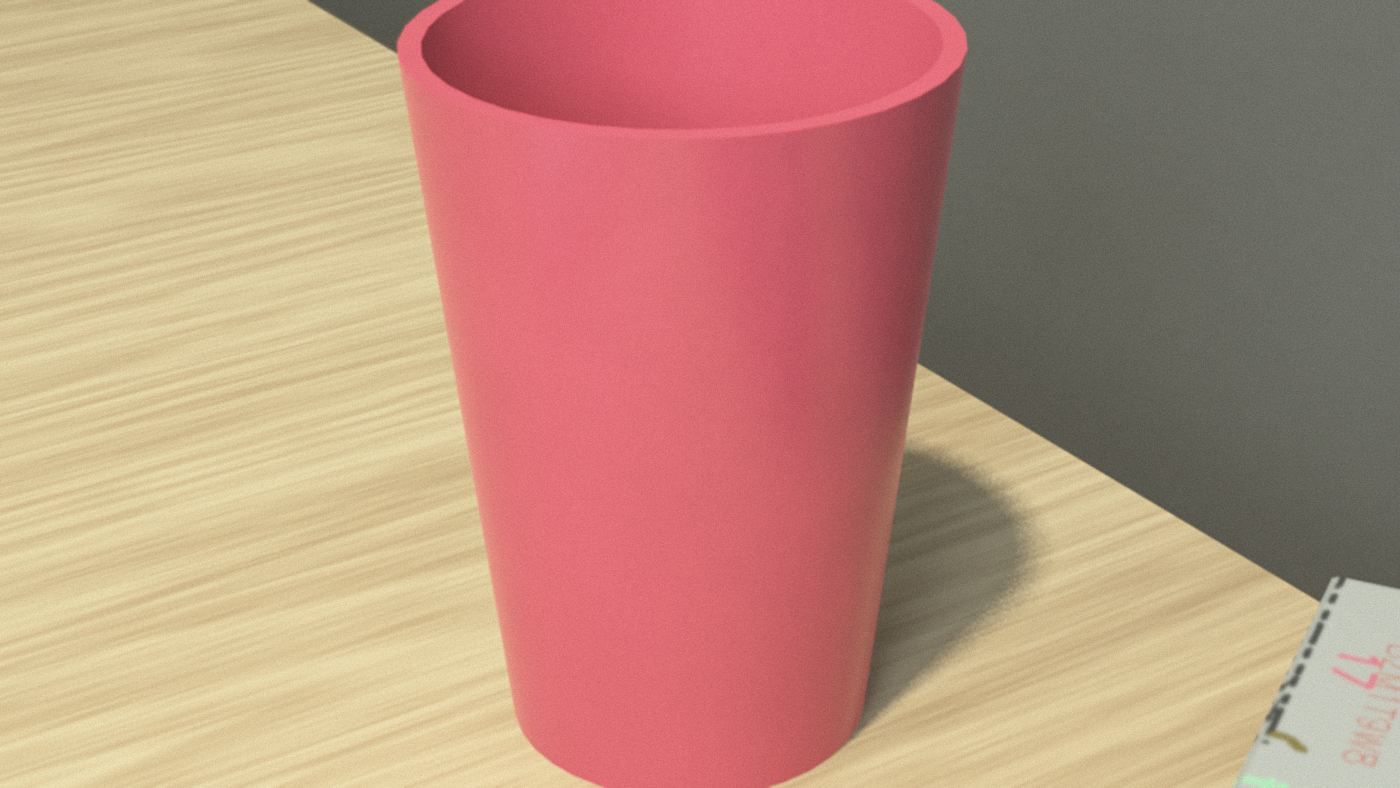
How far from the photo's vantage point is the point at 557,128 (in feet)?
0.979

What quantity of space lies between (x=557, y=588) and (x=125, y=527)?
11.2 cm

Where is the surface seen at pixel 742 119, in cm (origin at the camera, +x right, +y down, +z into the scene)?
(0.6, -4.0, 36.5)

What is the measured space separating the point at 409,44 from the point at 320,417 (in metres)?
0.142

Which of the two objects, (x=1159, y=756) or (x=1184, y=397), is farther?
(x=1184, y=397)

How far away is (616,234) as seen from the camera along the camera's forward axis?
0.303 m

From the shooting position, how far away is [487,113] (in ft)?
0.994

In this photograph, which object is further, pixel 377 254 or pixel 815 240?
pixel 377 254

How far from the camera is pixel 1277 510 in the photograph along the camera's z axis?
2.237ft

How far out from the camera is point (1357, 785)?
0.228 m

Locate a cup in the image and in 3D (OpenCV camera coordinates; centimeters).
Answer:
(684, 353), at (-0.2, -0.5, 31.1)

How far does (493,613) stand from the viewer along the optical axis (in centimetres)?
39.5

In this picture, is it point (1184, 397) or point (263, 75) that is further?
point (1184, 397)

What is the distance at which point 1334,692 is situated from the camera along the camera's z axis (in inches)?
9.51

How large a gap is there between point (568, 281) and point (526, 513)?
1.56 inches

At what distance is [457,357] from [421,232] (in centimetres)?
20.1

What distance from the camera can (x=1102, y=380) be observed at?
73.2 cm

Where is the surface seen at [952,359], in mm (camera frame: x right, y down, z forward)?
(79, -11, 793)
